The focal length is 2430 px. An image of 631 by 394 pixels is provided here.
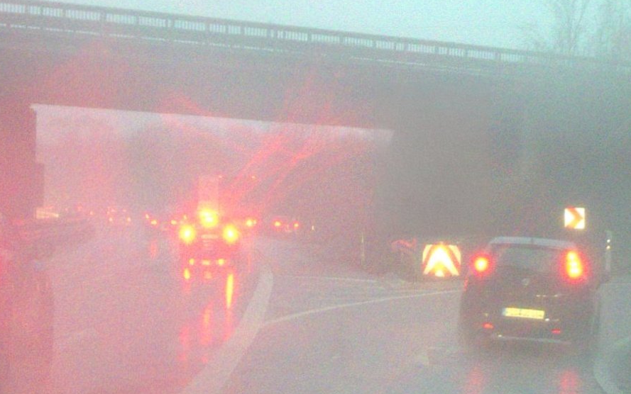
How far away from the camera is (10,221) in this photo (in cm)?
1746

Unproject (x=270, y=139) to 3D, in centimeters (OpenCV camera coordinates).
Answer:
(-141, -175, 7524)

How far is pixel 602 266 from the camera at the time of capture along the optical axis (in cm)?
5919

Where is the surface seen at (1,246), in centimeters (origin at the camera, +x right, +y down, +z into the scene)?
(-224, 35, 1748)

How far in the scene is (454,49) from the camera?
75.1 m

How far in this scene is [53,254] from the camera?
17543 mm

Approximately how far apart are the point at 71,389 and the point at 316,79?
58.1 m

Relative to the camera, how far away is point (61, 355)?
1762 cm

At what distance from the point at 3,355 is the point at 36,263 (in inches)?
27.7

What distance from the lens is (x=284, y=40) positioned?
247 ft

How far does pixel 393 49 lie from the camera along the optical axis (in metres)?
75.1

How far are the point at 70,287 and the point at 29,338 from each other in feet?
1.54

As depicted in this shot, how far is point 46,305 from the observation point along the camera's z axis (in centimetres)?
1762

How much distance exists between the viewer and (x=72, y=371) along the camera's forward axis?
17.6 m

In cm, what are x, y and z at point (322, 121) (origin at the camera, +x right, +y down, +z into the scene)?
(23, -231, 7524)

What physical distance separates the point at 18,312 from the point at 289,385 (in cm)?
3428
